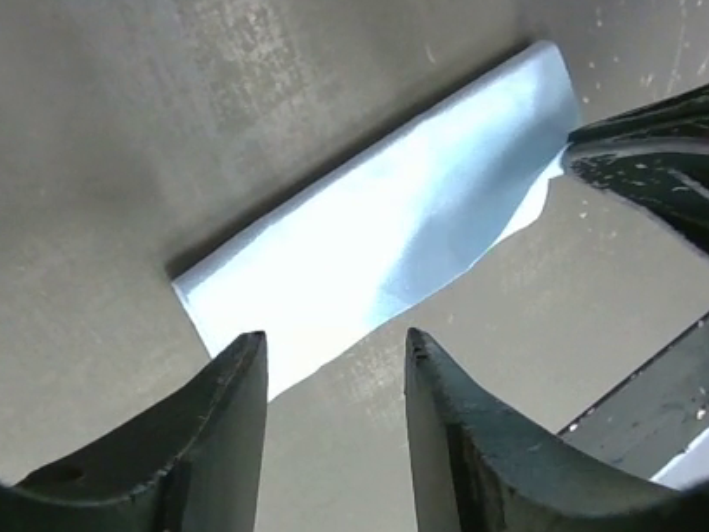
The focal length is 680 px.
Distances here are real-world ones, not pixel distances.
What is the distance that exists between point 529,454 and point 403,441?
0.685 feet

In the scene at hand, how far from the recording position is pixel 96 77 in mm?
150

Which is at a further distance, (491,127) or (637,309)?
(637,309)

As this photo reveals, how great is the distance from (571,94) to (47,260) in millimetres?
176

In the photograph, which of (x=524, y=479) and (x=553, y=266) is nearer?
(x=524, y=479)

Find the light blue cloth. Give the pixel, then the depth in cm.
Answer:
(373, 227), 21.7 cm

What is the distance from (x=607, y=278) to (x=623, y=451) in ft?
0.492

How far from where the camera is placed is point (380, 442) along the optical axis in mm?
277

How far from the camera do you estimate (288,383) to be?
230 millimetres

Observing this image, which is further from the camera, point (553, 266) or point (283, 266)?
point (553, 266)

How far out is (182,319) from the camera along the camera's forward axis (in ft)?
0.636

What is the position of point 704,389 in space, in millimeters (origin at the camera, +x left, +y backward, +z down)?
(-221, -433, 78)

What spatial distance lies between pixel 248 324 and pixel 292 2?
95 mm

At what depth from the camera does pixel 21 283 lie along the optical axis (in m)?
0.162

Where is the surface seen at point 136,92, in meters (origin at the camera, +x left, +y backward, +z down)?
(0.051, -0.157, -0.041)

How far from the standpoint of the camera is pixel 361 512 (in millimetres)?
292

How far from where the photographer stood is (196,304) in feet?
0.635

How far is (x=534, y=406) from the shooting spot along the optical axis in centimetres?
33.4
